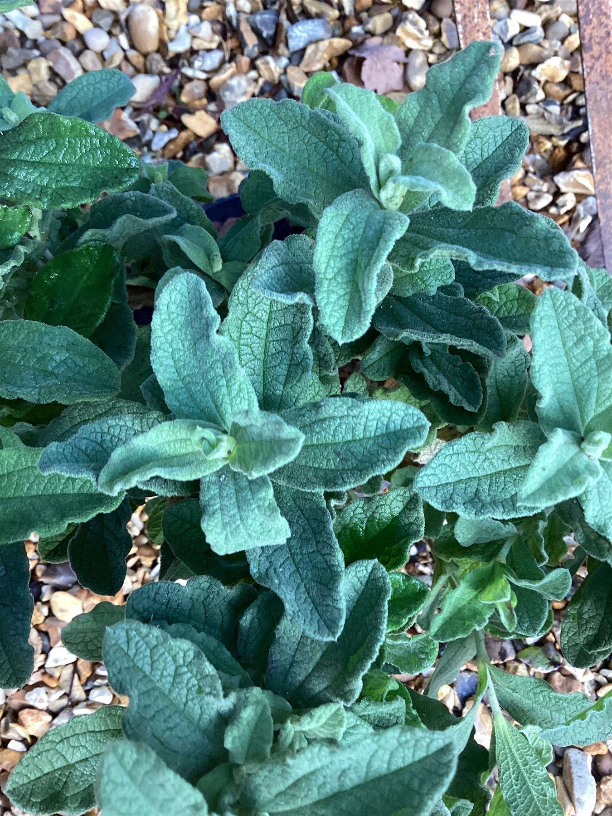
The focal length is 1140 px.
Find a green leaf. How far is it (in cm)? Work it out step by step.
Position in the image: (489, 240)
Edges: (406, 232), (575, 250)
Apparent size = √((575 − 406)² + (250 − 232)²) = 170 px
Actual size ≈ 6.0 cm
Distance from the camera = focal length × actual size / apparent size = 1140 × 6.0 / 170 = 40.2 cm
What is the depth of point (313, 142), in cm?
42.9
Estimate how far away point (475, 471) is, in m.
0.420
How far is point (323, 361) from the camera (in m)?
0.457
